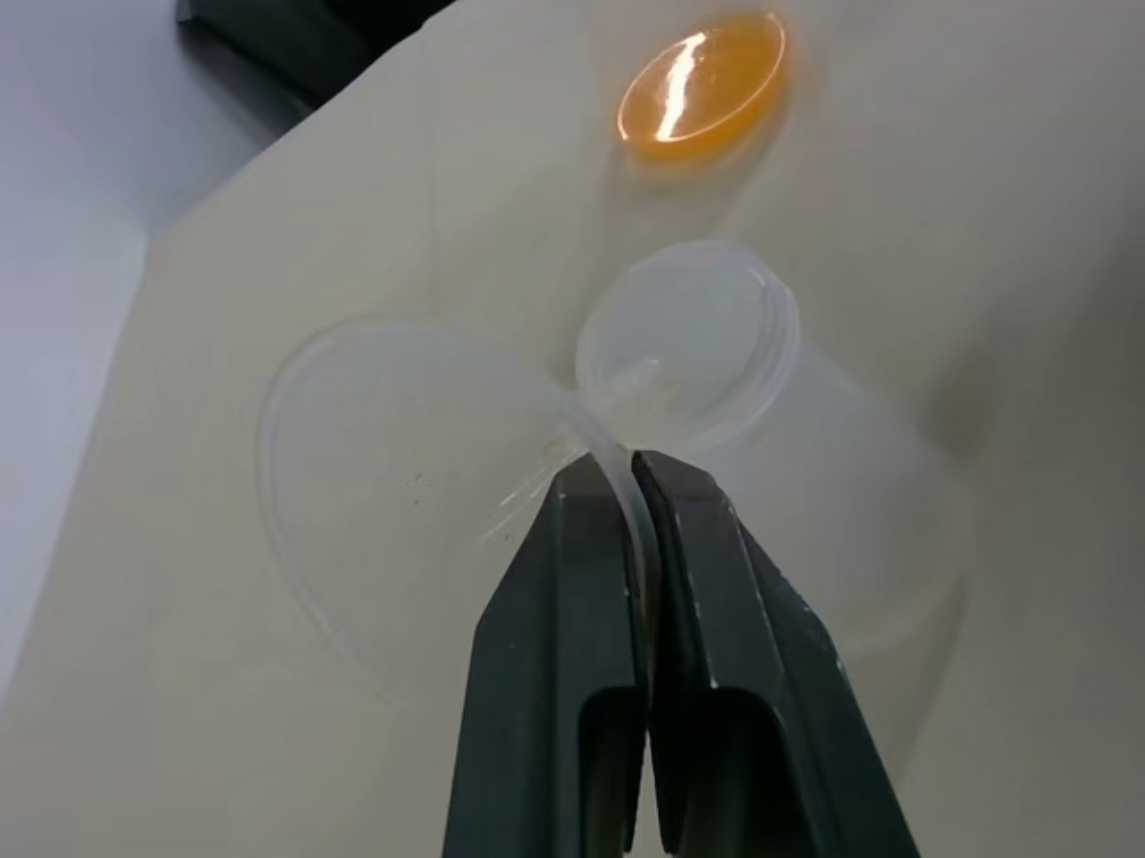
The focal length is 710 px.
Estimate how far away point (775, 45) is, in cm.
29.7
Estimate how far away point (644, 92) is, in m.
0.339
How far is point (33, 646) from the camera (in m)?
0.470
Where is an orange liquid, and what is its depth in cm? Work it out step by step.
Position in the image: (702, 86)
Edge pixels: (623, 142), (788, 48)
Size in the image = √((788 − 623)² + (142 − 48)²) = 190 px
Real size ≈ 8.1 cm
Depth = focal length × real size / size in the image = 710 × 8.1 / 190 = 30.3 cm
